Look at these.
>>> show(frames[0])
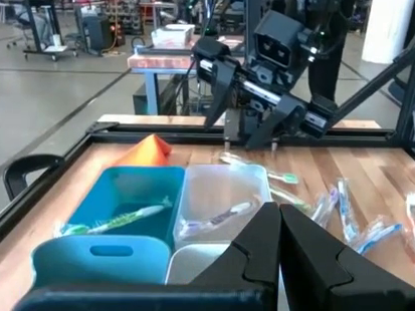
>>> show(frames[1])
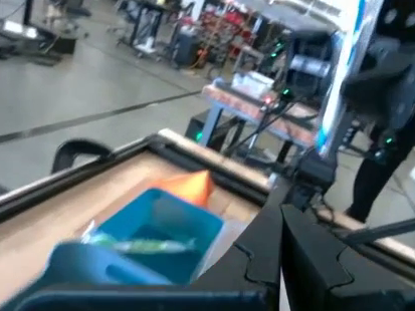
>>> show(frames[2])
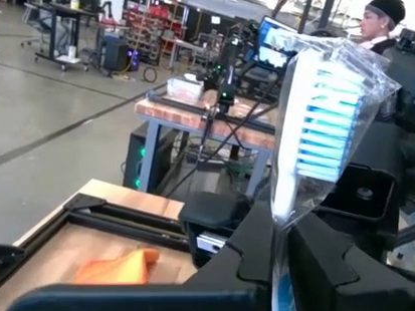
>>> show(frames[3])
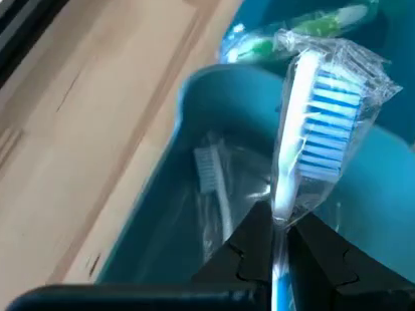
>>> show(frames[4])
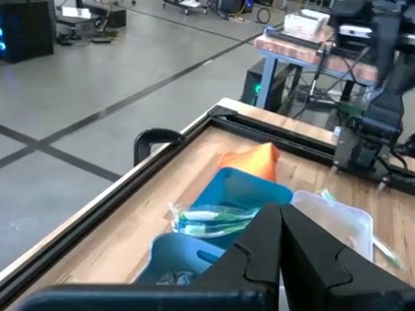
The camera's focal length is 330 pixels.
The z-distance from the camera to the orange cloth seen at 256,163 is 22.8 inches.
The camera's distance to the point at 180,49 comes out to 164.4 inches.
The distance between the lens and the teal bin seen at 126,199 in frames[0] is 22.0 inches.
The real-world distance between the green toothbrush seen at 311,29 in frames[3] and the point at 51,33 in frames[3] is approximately 7.2 inches.
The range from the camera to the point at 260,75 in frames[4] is 89.0 inches.
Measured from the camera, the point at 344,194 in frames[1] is 132.0 inches away.
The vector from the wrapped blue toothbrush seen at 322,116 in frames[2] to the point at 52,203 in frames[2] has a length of 92.5 inches.
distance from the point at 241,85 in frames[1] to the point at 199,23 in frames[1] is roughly 151.6 inches
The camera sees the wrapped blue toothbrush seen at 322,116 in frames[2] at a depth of 3.2 inches.
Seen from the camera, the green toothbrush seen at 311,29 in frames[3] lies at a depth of 8.7 inches.
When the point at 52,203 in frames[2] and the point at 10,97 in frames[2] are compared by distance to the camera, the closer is the point at 52,203 in frames[2].
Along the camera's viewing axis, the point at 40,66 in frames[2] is 212.3 inches out.
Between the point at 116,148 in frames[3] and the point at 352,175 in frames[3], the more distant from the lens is the point at 116,148 in frames[3].
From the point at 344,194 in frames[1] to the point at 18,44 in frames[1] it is 152.8 inches.
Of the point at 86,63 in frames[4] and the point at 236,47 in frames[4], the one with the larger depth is the point at 236,47 in frames[4].
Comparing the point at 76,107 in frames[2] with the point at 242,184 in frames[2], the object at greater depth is the point at 76,107 in frames[2].
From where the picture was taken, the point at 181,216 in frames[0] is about 17.1 inches away.
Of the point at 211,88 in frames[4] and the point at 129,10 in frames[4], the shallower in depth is the point at 211,88 in frames[4].
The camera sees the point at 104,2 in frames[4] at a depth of 187.3 inches.
